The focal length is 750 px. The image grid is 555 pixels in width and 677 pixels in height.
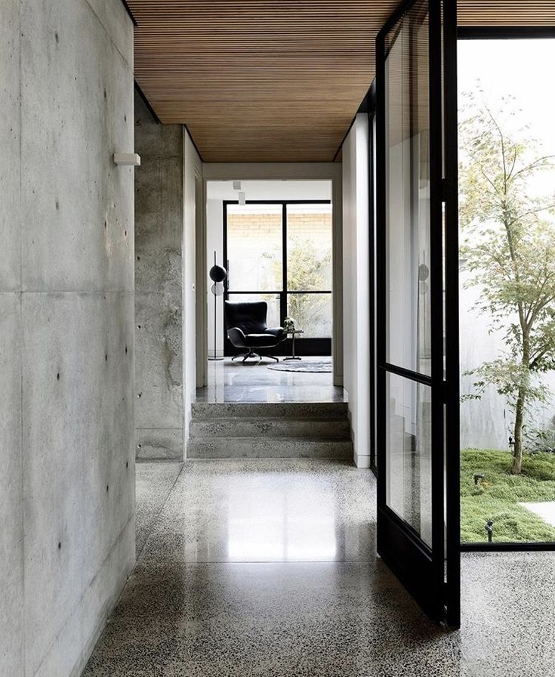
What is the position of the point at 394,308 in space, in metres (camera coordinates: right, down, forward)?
(0.58, -0.15, 3.75)

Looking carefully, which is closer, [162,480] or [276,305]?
[162,480]

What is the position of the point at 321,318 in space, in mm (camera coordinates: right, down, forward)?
(778, -356, 13414)

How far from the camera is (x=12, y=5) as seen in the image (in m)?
2.04

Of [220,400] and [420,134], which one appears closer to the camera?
[420,134]

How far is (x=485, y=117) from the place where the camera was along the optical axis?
4.00m

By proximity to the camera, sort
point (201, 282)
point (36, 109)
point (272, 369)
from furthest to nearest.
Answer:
1. point (272, 369)
2. point (201, 282)
3. point (36, 109)

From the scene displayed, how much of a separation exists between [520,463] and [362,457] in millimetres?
2237

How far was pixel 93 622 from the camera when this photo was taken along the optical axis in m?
2.92

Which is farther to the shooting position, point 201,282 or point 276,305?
point 276,305

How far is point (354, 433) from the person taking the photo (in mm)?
6367

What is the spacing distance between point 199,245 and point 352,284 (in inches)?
104

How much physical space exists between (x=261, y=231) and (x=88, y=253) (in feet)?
34.8

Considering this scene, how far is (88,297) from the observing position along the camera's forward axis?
2887 millimetres

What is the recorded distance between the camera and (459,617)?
121 inches

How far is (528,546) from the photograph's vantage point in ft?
13.3

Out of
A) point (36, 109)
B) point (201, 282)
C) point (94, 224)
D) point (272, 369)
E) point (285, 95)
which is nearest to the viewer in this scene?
point (36, 109)

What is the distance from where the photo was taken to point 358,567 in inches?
151

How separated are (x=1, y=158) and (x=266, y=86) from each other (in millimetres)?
3432

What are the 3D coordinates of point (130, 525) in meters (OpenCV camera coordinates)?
(-0.73, 0.93, 3.74)

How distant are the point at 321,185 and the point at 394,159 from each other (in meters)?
7.63

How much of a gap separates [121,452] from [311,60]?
2.56 meters

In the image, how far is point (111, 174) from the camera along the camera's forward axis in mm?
3348
